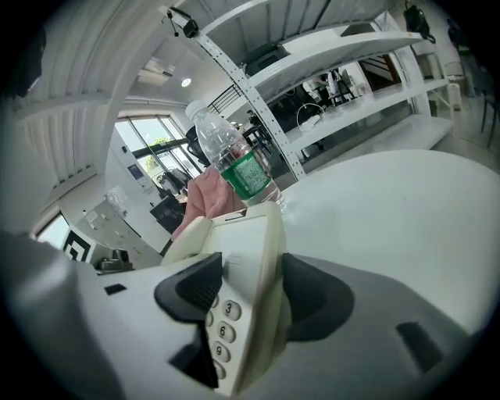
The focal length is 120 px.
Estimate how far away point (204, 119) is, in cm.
14.2
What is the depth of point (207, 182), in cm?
118.5
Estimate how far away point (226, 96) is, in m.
5.445
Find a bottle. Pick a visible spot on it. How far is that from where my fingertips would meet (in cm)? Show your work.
Where the fingertips would meet: pixel (243, 250), depth ≈ 10.7 cm
Bottle: pixel (226, 149), depth ≈ 15.0 cm
Ahead = object depth - fingertip depth = 15.0 - 10.7 = 4.3 cm
Right of the fingertips ≈ -2.5 cm
Down from the fingertips ≈ -11.4 cm
Straight-line distance = √(ahead² + right² + down²) = √(4.3² + (-2.5)² + (-11.4)²) = 12.4 cm
